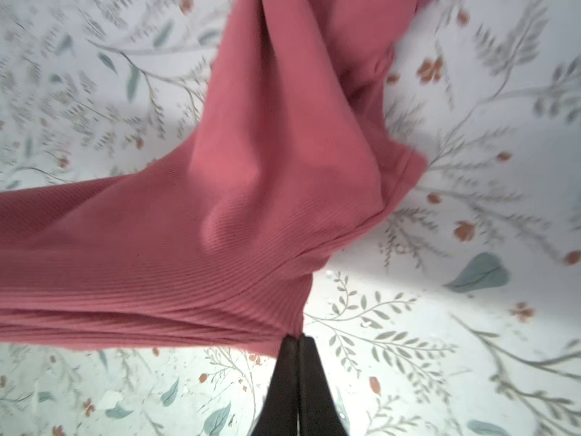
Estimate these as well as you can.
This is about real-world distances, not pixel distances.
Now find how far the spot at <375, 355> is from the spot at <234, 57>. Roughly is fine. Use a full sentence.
The distance separating the spot at <234, 57> and the spot at <375, 355> is roughly 19 cm.
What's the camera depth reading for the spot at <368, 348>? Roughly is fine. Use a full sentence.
Relative to the camera, the spot at <368, 348> sits at a depth of 16 cm.
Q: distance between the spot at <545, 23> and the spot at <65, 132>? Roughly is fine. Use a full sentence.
Going straight from the spot at <545, 23> to the spot at <65, 132> covers 42 cm.
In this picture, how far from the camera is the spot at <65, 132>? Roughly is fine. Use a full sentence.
The camera's distance to the spot at <65, 132> comes out to 27 cm.
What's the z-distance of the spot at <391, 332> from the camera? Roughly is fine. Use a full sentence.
Looking through the camera, the spot at <391, 332> is about 15 cm away.
